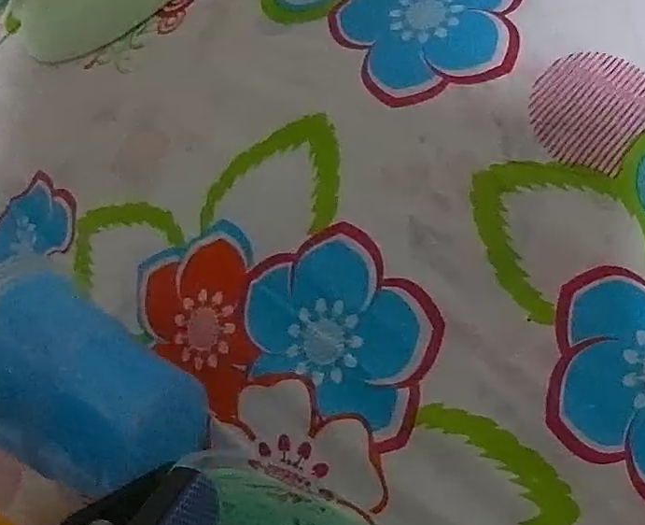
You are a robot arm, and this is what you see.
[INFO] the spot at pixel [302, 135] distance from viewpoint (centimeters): 22.8
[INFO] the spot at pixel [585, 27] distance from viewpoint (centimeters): 20.4
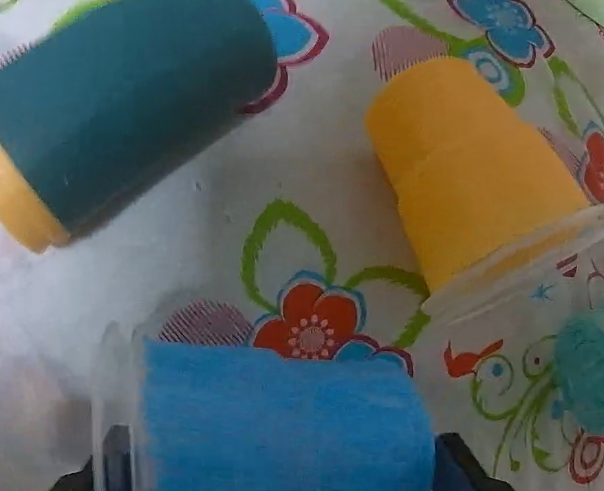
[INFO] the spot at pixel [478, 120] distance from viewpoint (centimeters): 12.0
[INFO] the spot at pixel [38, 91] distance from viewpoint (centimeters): 10.1
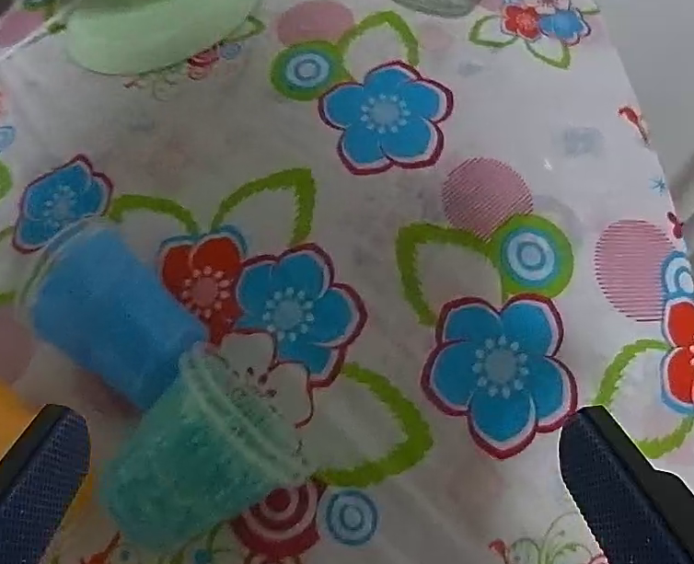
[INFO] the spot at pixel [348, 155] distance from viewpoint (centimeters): 33.8
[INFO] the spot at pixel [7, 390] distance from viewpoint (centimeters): 25.8
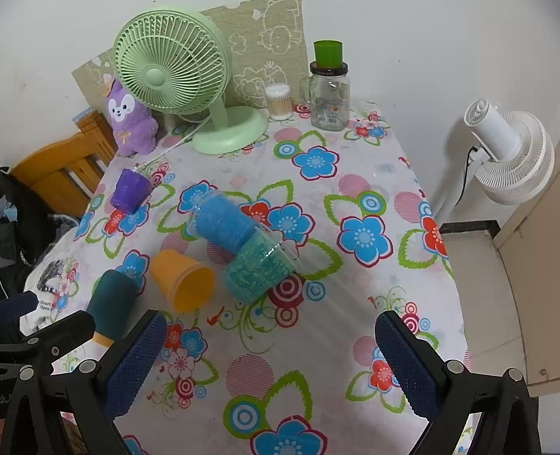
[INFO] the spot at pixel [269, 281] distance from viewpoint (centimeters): 27.8
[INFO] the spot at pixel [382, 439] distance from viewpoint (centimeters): 18.9
